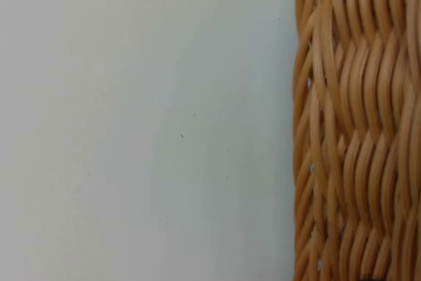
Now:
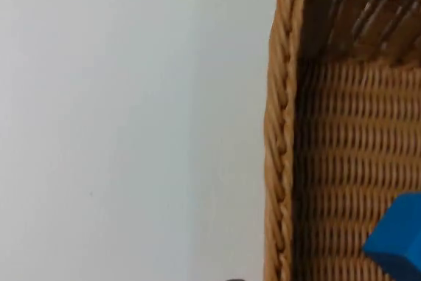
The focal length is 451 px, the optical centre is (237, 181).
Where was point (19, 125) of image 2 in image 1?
out of view
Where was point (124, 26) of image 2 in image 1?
out of view
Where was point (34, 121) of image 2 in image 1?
out of view
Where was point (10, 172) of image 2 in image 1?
out of view
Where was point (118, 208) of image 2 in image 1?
out of view
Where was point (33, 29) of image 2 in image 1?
out of view
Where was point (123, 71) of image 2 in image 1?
out of view
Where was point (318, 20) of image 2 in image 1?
out of view
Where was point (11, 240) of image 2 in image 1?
out of view
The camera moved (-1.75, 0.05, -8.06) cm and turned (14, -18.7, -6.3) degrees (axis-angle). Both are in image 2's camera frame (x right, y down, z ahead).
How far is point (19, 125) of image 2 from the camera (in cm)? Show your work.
Match in image 1: out of view, so can't triangulate
Depth by eye ≈ 27.7 cm
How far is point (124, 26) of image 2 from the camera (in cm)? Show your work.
Match in image 1: out of view, so can't triangulate
Depth by eye ≈ 29.3 cm
